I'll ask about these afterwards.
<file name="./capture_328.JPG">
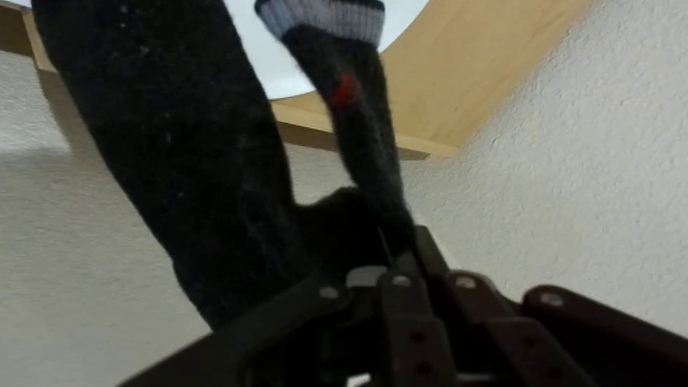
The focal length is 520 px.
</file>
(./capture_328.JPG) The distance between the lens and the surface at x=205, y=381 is 9 cm.
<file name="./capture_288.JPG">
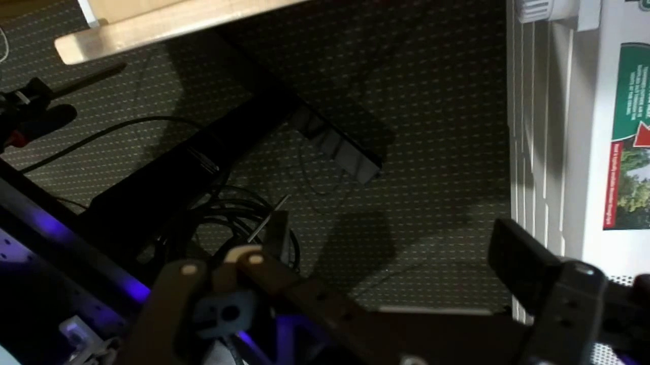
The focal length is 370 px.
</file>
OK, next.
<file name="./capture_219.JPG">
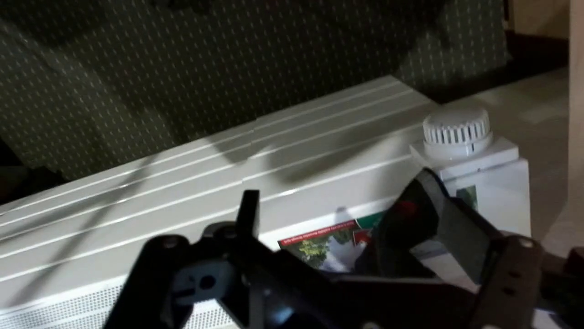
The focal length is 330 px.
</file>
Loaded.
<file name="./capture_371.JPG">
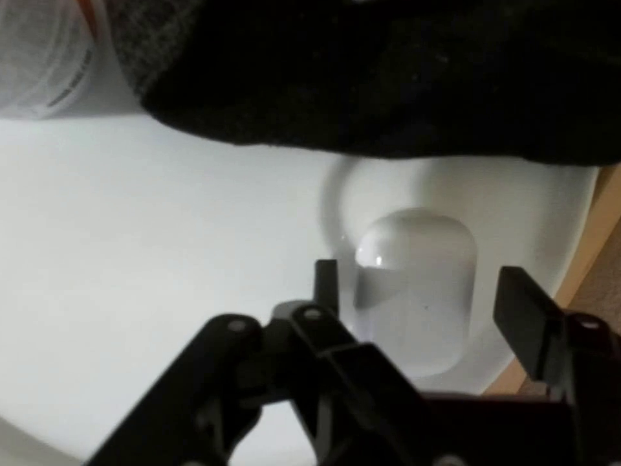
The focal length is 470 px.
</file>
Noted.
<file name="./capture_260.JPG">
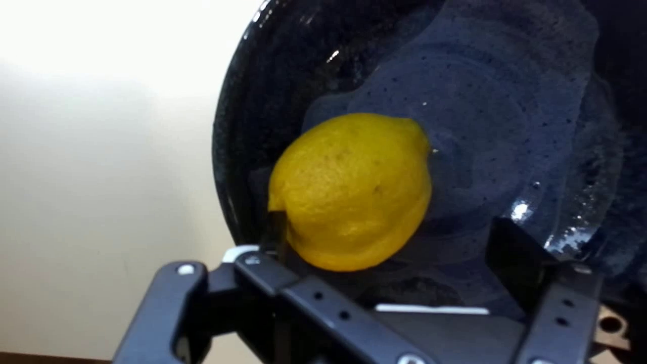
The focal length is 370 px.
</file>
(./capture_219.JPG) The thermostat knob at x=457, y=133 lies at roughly 32 cm from the camera.
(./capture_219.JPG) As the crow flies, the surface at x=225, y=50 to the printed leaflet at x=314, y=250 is 63 cm.
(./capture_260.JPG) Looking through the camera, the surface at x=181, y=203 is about 22 cm away.
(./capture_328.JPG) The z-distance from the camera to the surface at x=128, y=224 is 56 cm.
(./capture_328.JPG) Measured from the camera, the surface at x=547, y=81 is 66 cm away.
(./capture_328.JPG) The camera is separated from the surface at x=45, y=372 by 64 cm.
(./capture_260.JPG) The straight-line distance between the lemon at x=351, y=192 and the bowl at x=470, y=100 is 8 cm.
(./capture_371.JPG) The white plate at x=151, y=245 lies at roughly 16 cm from the camera.
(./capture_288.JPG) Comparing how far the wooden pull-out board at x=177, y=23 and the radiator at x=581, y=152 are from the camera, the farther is the radiator.
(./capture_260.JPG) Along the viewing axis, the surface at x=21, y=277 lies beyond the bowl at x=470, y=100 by 6 cm.
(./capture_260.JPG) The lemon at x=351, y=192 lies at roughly 15 cm from the camera.
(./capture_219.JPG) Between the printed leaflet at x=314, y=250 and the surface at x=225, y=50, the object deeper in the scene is the surface at x=225, y=50.
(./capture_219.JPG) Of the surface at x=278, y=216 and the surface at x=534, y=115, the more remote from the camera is the surface at x=534, y=115.
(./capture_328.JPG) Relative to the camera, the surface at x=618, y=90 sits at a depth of 61 cm.
